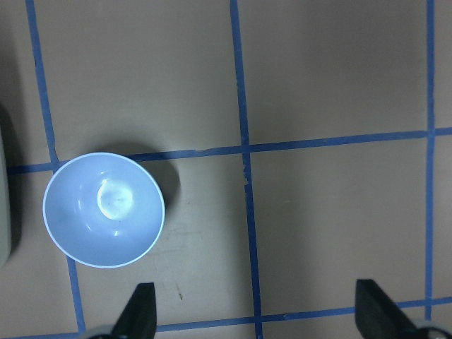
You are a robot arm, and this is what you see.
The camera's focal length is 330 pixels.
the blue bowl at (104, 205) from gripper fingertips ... 31.9cm.
